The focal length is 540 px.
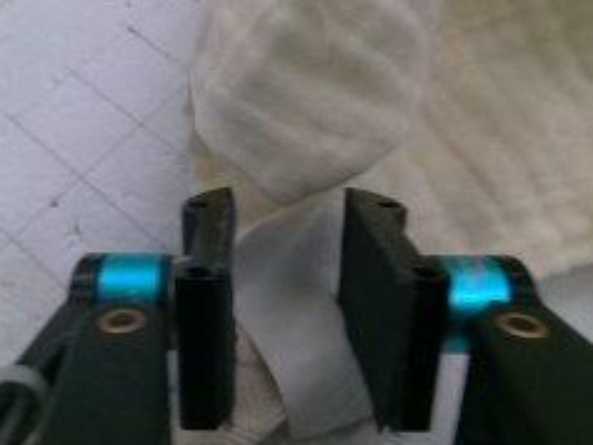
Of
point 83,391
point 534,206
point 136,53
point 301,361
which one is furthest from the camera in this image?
point 136,53

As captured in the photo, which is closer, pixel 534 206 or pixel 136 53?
pixel 534 206

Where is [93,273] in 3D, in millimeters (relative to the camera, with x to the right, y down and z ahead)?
(-30, 8, 77)

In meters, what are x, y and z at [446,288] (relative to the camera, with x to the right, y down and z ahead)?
(0.019, 0.008, 0.072)

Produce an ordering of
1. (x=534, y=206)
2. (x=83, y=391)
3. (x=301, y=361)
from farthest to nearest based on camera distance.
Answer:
(x=534, y=206) → (x=301, y=361) → (x=83, y=391)

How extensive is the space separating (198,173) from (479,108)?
0.215ft

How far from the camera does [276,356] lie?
0.091 m

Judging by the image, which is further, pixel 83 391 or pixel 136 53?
pixel 136 53

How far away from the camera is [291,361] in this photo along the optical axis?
0.091 m

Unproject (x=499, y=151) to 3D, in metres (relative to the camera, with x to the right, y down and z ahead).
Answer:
(0.043, -0.015, 0.121)

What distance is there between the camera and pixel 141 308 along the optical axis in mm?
70

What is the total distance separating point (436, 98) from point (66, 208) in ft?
0.289

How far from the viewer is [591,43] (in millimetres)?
138

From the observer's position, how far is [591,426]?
0.056m

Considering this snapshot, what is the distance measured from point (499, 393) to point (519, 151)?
0.071 m

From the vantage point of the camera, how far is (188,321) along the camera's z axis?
7.0 centimetres

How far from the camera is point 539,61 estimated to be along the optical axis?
136 millimetres

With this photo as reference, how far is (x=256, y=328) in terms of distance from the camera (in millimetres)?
93

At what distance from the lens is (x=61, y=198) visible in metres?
0.116

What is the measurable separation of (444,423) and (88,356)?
6.6 cm

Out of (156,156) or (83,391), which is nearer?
(83,391)

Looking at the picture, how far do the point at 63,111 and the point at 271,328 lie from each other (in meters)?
0.076

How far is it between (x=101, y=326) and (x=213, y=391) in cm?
1.8
